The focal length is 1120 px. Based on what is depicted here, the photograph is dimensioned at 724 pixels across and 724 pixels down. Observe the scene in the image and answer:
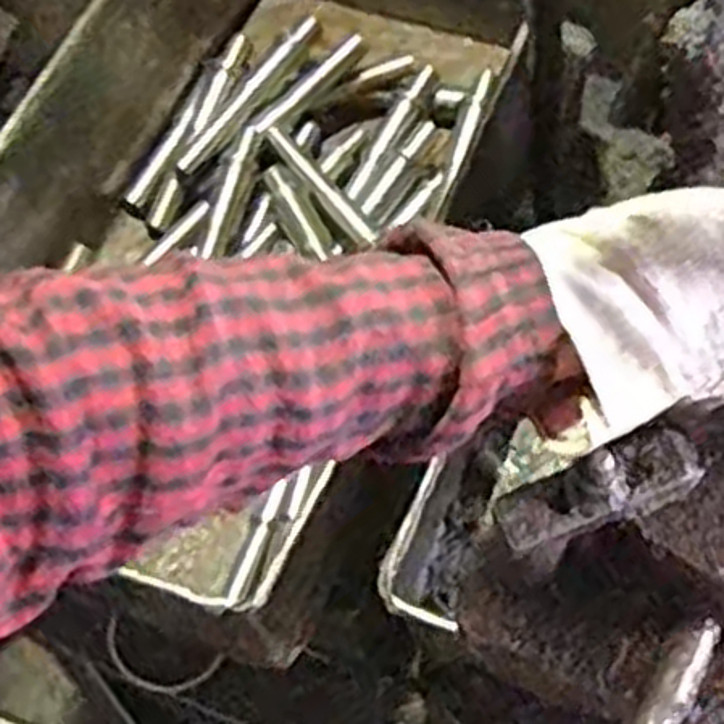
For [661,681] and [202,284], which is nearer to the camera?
[202,284]

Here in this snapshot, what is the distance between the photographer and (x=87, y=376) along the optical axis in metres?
0.362

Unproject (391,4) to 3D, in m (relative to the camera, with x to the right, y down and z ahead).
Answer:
(0.030, -0.347, 1.101)

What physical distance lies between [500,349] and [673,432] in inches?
5.98

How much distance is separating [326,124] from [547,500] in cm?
56.1

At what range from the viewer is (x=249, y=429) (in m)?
0.391

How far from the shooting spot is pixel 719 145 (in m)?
0.594

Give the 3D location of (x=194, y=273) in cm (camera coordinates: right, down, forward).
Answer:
(-5.6, -3.0, 38.7)

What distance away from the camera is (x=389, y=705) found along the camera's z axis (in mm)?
929

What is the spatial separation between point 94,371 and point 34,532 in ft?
0.188

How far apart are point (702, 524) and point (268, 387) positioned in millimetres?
238

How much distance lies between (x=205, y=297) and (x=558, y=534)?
207 mm

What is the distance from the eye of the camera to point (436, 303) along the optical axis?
0.408 metres

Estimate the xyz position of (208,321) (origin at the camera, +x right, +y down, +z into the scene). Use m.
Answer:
(-0.050, -0.013, 0.380)

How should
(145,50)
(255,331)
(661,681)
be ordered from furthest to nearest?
(145,50), (661,681), (255,331)

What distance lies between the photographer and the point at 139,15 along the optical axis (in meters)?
0.926

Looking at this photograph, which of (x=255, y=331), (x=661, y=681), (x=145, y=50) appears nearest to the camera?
(x=255, y=331)

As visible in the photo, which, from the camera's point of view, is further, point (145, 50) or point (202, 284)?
point (145, 50)

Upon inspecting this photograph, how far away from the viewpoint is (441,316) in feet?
1.342

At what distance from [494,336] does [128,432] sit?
0.133 meters

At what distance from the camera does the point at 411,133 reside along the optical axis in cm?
94.4

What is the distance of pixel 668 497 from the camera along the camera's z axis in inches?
19.79

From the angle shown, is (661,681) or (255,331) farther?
(661,681)
